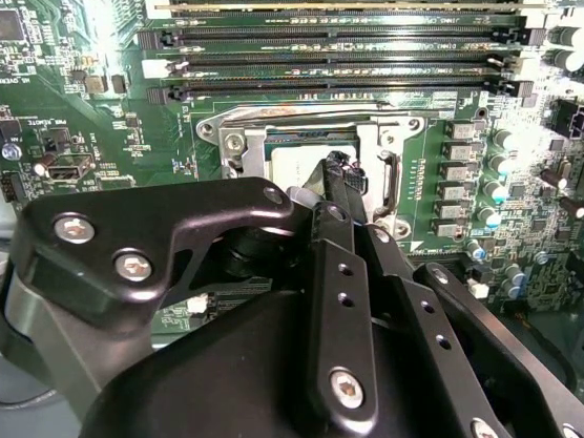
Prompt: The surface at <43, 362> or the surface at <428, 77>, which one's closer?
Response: Closer: the surface at <43, 362>

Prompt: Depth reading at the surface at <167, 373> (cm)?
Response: About 6.2 cm.

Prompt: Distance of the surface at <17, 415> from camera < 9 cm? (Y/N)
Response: N

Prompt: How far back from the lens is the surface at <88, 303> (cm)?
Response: 6.9 cm from the camera.

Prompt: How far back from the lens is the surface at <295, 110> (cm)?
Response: It's 18.1 cm away.

